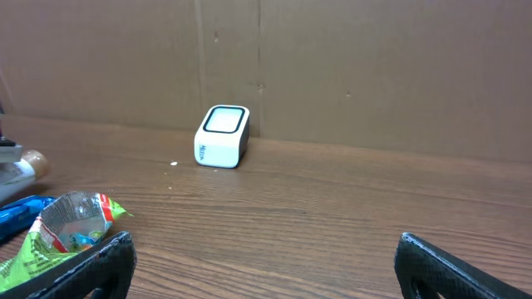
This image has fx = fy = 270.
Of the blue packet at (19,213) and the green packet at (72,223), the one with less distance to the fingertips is the green packet.
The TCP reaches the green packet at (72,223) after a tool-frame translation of 22.1 cm left, 13.6 cm down and 17.0 cm forward.
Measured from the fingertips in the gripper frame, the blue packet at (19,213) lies 32.2 cm left, 15.2 cm down and 21.0 cm forward.
